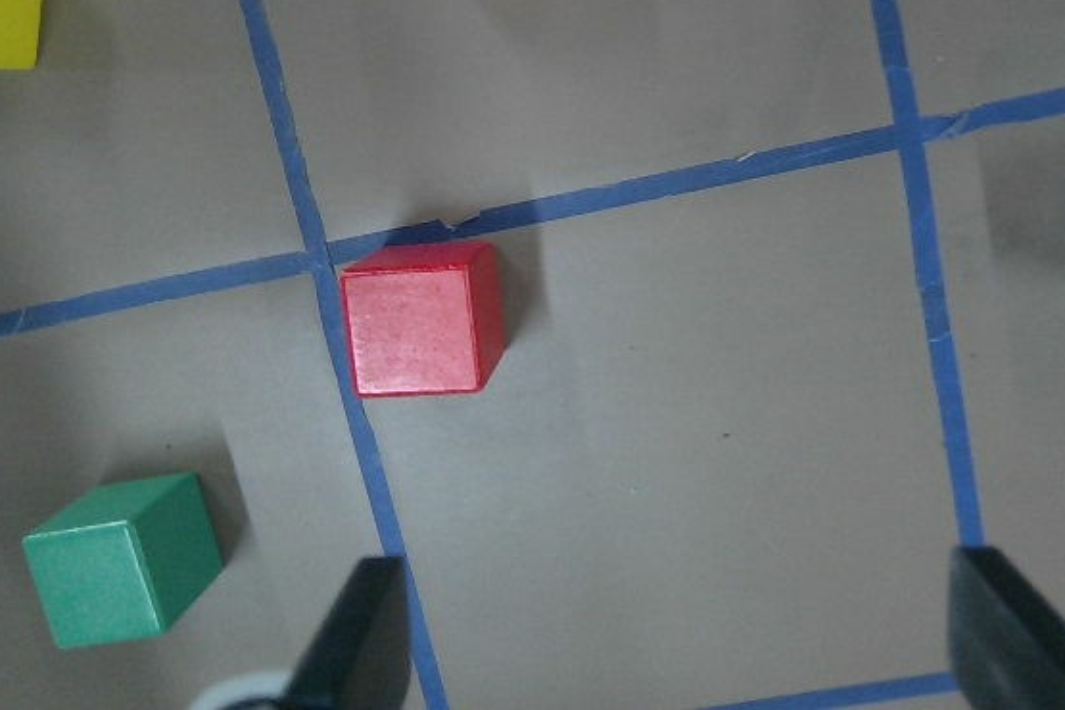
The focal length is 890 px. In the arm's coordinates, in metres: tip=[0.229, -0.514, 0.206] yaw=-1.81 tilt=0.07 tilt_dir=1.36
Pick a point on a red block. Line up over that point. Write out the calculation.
Red block: at (425, 311)
Where the gripper would land: (670, 331)
Offset right in the image ≈ -0.088 m
Offset up in the image ≈ 0.019 m
Image right, in the arm's axes = (cos(yaw), sin(yaw)) = (cos(-1.81), sin(-1.81)) = (-0.237, -0.972)
Image up, in the arm's axes = (-sin(yaw), cos(yaw)) = (0.972, -0.237)
Move = offset right × image right + offset up × image up = -0.088 × (-0.237, -0.972) + 0.019 × (0.972, -0.237) = (0.039, 0.081) m
New position = tip + move = (0.229, -0.514) + (0.039, 0.081) = (0.268, -0.433) m
Distance to move = √(0.039² + 0.081²) = 0.090 m
Lined up before moving (within 0.02 m)? 0.090 ≥ 0.02, so no
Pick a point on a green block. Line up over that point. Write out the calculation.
Green block: at (123, 557)
Where the gripper would land: (670, 331)
Offset right in the image ≈ -0.214 m
Offset up in the image ≈ -0.078 m
Image right, in the arm's axes = (cos(yaw), sin(yaw)) = (cos(-1.81), sin(-1.81)) = (-0.237, -0.972)
Image up, in the arm's axes = (-sin(yaw), cos(yaw)) = (0.972, -0.237)
Move = offset right × image right + offset up × image up = -0.214 × (-0.237, -0.972) + (-0.078) × (0.972, -0.237) = (-0.025, 0.226) m
New position = tip + move = (0.229, -0.514) + (-0.025, 0.226) = (0.204, -0.288) m
Distance to move = √((-0.025)² + 0.226²) = 0.227 m
Lined up before moving (within 0.02 m)? 0.227 ≥ 0.02, so no
